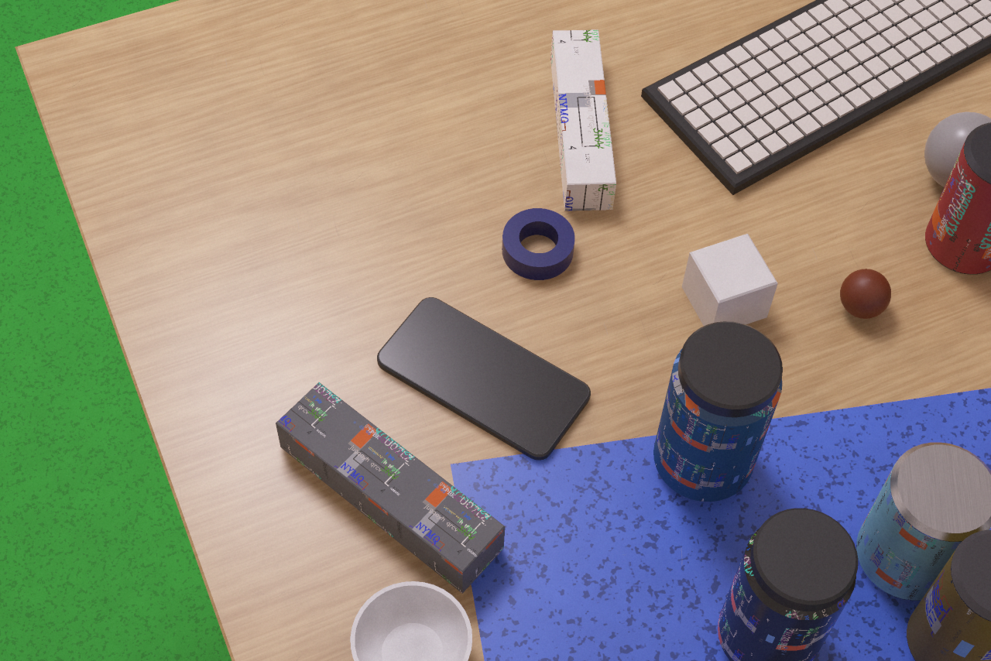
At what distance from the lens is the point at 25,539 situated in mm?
2065

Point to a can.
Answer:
[924,517]

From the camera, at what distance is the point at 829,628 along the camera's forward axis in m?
0.99

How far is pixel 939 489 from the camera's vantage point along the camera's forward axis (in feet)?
3.32

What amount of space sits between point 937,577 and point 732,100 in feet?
1.58

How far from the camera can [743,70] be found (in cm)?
133.3

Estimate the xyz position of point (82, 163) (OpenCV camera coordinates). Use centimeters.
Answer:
(-35.0, -14.1, 128.2)

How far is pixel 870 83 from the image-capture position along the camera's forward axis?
1.33 meters

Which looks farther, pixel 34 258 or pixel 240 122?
pixel 34 258

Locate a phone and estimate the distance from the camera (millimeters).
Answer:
[485,378], 1168 millimeters

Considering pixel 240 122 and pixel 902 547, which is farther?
pixel 240 122

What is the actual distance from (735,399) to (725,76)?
0.42 meters

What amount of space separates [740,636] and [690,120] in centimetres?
48.1

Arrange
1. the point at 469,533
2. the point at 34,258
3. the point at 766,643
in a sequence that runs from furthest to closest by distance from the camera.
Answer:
the point at 34,258, the point at 469,533, the point at 766,643

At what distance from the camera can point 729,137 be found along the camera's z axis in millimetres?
1294

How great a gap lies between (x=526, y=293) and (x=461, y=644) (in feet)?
1.01

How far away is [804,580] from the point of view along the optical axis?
942 millimetres

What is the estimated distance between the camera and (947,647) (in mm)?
1011

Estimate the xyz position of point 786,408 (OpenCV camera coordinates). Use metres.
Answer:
(0.226, 0.060, 1.170)
